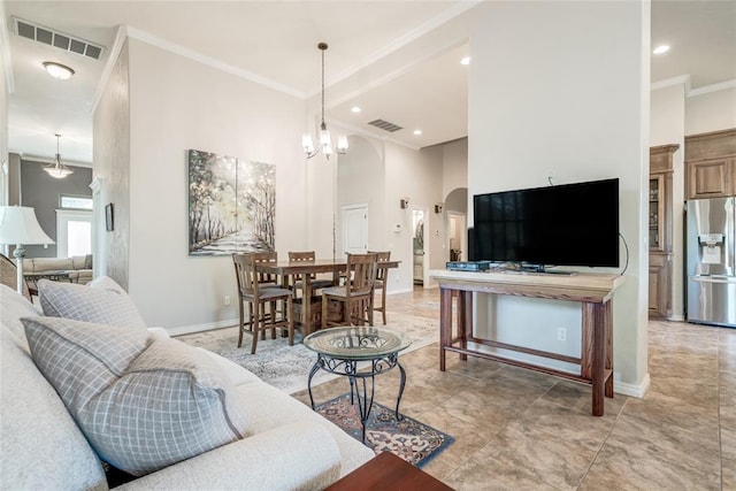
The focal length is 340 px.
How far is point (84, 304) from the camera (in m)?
1.134
